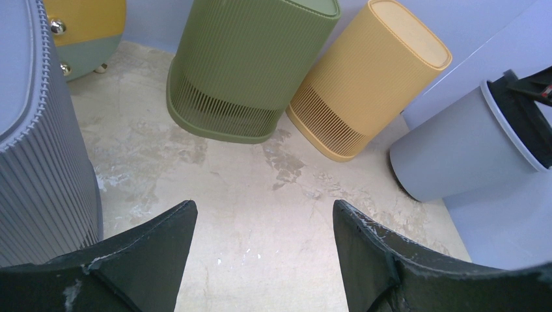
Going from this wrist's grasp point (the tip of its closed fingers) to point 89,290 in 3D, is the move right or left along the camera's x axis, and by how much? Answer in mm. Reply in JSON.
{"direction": "left", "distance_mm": 35}

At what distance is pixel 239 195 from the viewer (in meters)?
0.534

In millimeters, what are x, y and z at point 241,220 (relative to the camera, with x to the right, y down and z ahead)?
(-69, 111, 510)

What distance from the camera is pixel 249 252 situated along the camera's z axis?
0.485 m

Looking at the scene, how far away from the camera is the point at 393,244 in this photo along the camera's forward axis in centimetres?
8.8

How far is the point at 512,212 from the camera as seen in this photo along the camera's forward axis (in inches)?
28.47

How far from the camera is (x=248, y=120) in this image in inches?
21.78

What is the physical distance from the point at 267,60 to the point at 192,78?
13.6 centimetres

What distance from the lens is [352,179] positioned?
705 mm

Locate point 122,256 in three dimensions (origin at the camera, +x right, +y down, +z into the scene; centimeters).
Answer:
(-4.3, 2.7, 7.6)

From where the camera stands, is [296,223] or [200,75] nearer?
[200,75]

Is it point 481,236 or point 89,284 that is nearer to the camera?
point 89,284

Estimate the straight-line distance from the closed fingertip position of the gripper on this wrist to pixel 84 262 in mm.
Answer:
90

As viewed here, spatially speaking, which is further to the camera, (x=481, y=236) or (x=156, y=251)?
(x=481, y=236)

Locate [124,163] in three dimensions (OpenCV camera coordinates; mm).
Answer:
(-259, 7, 466)

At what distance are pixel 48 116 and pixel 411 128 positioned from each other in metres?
1.052

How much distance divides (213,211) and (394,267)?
450 mm

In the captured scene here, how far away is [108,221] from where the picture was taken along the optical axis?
16.15 inches

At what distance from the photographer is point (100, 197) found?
420 millimetres

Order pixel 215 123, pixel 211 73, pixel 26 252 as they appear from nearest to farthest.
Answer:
1. pixel 26 252
2. pixel 211 73
3. pixel 215 123

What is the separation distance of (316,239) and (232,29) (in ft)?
1.341

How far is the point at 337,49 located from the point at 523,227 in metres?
0.648

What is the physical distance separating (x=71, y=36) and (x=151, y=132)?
18.4 centimetres

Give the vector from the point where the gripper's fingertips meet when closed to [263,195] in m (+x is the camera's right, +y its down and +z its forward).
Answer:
(-0.024, 0.049, 0.410)

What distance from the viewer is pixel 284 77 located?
48.2 centimetres

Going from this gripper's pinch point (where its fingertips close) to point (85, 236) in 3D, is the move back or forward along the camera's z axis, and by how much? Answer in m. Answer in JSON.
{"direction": "forward", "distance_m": 0.149}

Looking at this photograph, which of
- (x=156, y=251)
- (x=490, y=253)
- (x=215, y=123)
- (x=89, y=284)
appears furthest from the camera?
(x=490, y=253)
